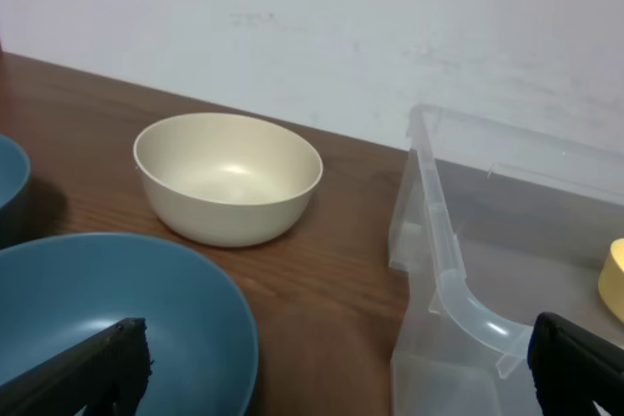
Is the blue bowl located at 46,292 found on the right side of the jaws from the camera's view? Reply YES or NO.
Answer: NO
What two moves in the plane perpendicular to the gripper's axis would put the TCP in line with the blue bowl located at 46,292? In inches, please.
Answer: 7.0 left; 3.5 down
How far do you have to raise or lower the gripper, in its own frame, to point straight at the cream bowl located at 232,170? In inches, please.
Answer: 3.8 down
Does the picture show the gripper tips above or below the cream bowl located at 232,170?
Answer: below
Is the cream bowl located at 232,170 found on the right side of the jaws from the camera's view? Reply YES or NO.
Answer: NO
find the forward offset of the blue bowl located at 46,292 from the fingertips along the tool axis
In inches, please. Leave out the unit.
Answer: 4.8
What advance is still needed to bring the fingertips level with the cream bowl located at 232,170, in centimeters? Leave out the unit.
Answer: 33.5
